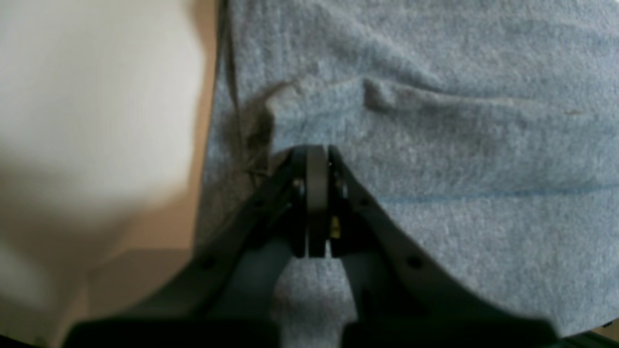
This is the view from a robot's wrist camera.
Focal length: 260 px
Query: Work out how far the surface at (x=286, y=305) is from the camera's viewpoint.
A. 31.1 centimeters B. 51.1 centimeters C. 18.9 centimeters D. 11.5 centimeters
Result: D
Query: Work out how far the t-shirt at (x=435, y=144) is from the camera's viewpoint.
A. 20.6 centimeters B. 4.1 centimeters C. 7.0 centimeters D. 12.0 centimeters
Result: D
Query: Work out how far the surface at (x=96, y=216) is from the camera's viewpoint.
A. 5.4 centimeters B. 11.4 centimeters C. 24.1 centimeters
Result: B
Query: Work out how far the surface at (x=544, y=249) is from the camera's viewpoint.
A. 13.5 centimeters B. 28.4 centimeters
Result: A
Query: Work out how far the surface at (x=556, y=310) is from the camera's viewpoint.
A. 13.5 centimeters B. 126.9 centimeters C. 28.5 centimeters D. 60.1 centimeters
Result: A
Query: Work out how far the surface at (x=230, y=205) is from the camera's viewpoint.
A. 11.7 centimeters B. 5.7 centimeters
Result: A
